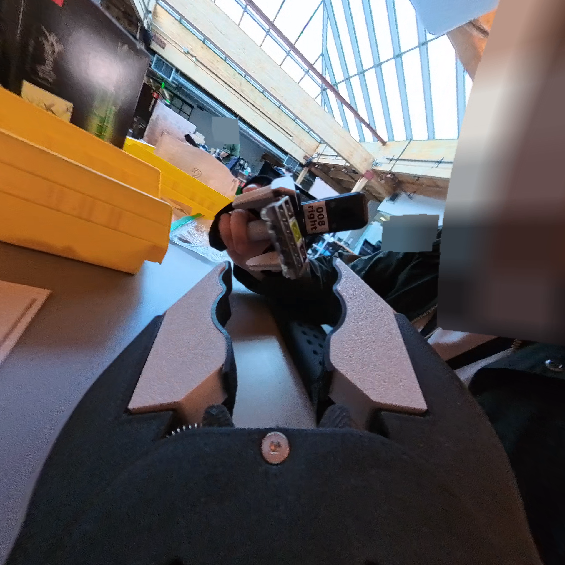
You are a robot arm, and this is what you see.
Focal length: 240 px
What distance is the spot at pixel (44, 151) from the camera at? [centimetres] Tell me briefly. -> About 19.5 centimeters.
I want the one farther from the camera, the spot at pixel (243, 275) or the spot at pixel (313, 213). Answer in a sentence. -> I'd go with the spot at pixel (243, 275).
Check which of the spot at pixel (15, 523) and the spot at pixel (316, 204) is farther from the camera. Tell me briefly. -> The spot at pixel (316, 204), by depth.
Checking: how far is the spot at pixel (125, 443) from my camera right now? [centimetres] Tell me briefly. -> 5.4 centimeters or so.
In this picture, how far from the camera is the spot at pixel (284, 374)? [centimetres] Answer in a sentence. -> The camera is 28.7 centimeters from the spot at pixel (284, 374).
